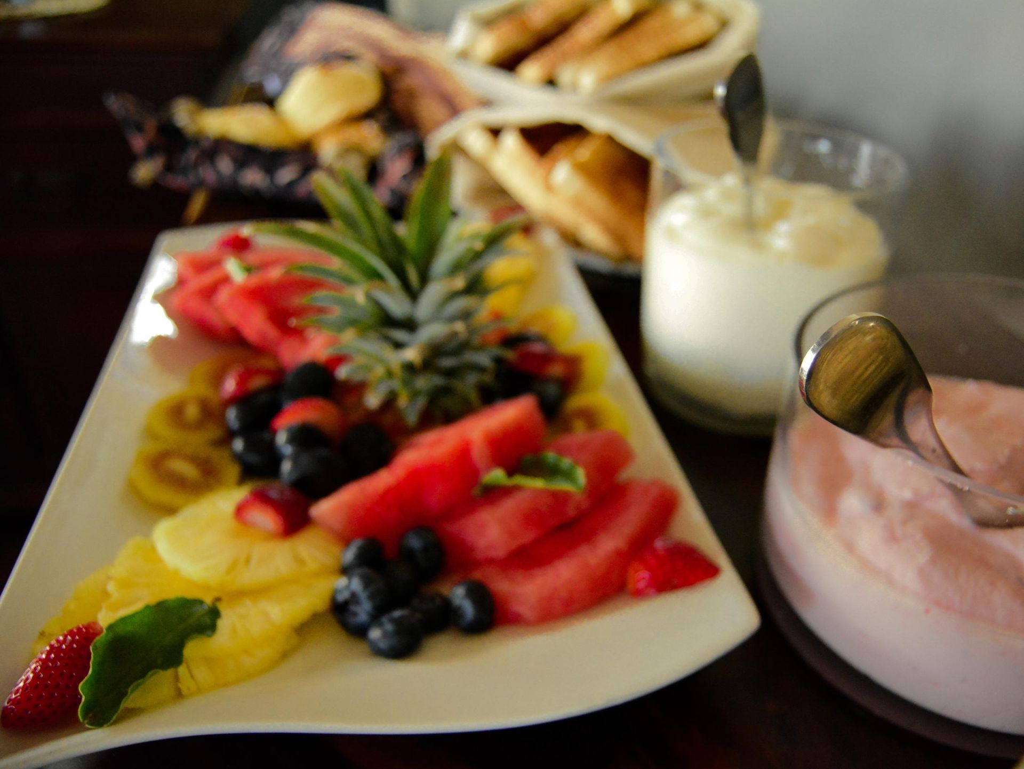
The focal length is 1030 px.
**Tell me how long the strawberry at pixel [668, 567] is, end to end.**
About 2.9 cm

**Can I get the width of the clear drinking glass at pixel [755, 271]?**
About 8.2 cm

**Tell me how far into the scene the watermelon slice at pixel [434, 473] sits, measured from the camera.**
About 39.2 cm

